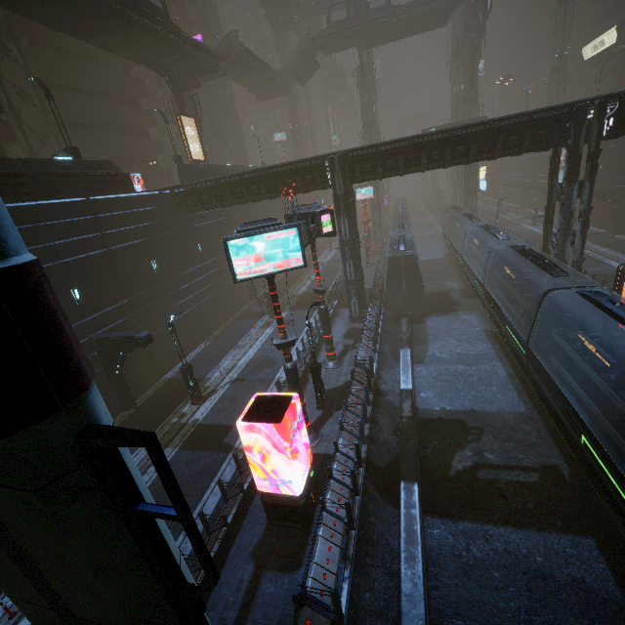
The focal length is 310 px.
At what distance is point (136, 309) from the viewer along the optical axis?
65.6 ft

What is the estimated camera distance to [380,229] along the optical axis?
164 feet

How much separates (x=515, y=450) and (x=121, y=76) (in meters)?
46.1

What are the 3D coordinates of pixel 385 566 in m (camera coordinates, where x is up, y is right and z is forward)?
(-7.97, 2.28, 9.79)

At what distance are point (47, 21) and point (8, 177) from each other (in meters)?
14.5

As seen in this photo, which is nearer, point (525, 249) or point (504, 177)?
point (525, 249)

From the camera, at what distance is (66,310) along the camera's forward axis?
16094 mm

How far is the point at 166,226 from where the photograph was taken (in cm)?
2292

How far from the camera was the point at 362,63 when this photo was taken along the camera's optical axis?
49.3 metres

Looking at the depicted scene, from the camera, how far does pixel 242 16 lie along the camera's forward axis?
246 feet

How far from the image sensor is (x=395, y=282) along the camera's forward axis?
78.5ft

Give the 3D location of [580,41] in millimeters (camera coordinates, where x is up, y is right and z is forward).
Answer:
(59511, 58867, 68625)

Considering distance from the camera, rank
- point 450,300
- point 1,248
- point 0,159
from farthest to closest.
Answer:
point 450,300
point 0,159
point 1,248

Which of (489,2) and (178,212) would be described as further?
(489,2)

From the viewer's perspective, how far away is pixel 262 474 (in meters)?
12.6

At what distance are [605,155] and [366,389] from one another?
4357 cm

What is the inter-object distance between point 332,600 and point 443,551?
175 inches

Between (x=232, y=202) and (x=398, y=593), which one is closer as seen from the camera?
(x=398, y=593)

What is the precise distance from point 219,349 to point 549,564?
21.4 m

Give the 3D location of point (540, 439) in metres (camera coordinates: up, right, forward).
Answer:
(-5.43, 9.72, 13.32)

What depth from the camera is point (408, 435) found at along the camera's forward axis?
13.8 metres

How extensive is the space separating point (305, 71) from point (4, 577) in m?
60.2

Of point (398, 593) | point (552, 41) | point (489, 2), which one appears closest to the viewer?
point (398, 593)
